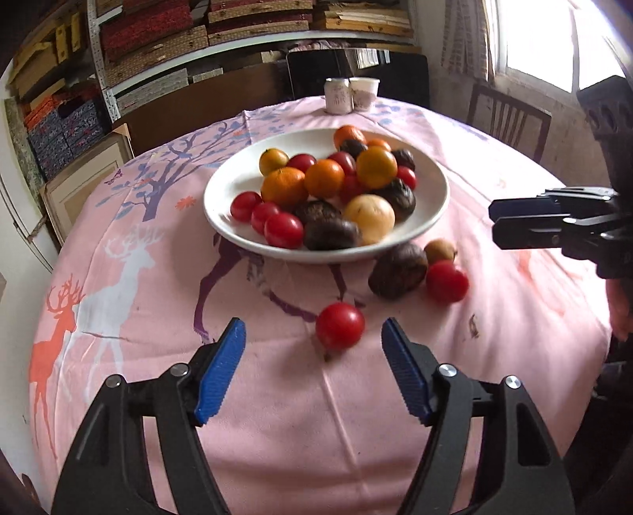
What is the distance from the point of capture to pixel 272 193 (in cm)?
20.8

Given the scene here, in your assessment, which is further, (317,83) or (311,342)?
(317,83)

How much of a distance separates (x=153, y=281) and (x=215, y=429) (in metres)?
0.156

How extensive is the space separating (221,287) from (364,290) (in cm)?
11.4

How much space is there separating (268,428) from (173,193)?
1.105 feet

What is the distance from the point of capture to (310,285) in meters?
0.184

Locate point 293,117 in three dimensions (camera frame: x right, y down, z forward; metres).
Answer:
(-0.047, -0.343, 0.511)

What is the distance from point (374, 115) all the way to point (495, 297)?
1.584 feet

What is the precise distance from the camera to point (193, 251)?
22.4 cm

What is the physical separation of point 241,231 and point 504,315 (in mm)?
232

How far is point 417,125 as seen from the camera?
1.342 ft

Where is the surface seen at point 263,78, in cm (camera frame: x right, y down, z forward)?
(-25.0, -91.8, 95.4)

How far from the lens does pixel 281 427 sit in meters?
0.115

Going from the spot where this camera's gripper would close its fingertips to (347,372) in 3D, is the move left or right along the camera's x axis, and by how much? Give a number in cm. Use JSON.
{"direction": "right", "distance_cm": 2.1}

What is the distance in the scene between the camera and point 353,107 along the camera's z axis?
514 mm

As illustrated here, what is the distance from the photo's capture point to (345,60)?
2006mm

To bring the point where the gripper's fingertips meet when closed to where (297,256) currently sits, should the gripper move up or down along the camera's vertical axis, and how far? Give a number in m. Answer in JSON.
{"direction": "up", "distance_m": 0.038}

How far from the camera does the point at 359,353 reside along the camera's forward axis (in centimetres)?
14.4

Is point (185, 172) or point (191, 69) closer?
point (185, 172)

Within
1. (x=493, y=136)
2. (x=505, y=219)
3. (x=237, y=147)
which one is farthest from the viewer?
(x=493, y=136)

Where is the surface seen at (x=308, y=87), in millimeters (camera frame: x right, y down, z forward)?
(-26, -887, 1017)

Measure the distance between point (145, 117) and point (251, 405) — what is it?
1.322 metres

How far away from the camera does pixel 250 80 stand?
3.079ft

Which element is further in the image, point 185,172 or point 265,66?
point 265,66

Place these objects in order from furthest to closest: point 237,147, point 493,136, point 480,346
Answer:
point 493,136, point 237,147, point 480,346

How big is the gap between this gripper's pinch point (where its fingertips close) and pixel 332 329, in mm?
12

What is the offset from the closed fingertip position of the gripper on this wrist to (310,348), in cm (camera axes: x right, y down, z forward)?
(-0.2, 2.1, 2.0)
